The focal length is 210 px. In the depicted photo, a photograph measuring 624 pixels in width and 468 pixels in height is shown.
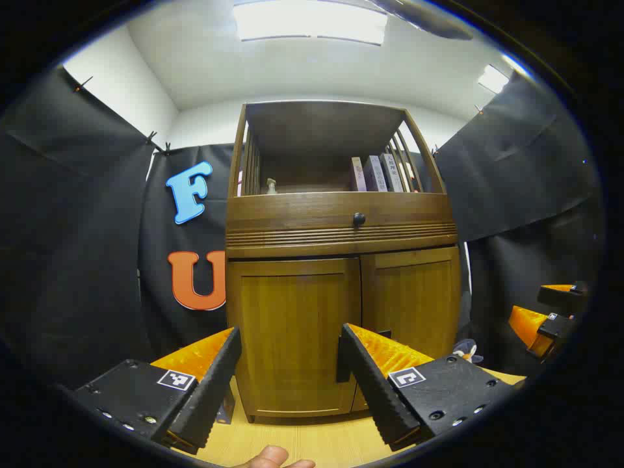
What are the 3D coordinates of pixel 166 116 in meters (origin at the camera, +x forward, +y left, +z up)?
(1.463, 1.504, 1.447)

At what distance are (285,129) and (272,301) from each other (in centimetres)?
68.1

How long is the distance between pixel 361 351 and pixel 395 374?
3.6 cm

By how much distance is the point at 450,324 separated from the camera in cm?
39.0

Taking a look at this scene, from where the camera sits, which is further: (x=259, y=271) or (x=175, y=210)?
(x=175, y=210)

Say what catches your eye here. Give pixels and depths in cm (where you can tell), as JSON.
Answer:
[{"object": "brown wooden double-door shoe cabinet", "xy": [342, 259], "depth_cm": 40.1}, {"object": "small round dark knob", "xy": [359, 219], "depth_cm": 41.3}, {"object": "pale wooden table", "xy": [303, 442]}]

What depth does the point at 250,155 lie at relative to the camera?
2.183 ft

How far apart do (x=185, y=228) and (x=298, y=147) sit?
2.106 feet

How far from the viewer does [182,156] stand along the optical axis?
934mm

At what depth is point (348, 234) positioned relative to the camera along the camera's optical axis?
414mm

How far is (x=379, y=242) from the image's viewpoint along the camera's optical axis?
0.411 m

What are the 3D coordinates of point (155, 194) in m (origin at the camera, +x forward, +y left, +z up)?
(0.793, 0.766, 0.230)

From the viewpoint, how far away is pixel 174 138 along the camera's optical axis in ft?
5.104

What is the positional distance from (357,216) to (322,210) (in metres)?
0.072

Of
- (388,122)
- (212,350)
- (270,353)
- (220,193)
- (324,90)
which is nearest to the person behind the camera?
(212,350)

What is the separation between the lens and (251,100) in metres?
1.765

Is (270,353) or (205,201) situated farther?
(205,201)

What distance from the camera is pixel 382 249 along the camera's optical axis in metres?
0.409
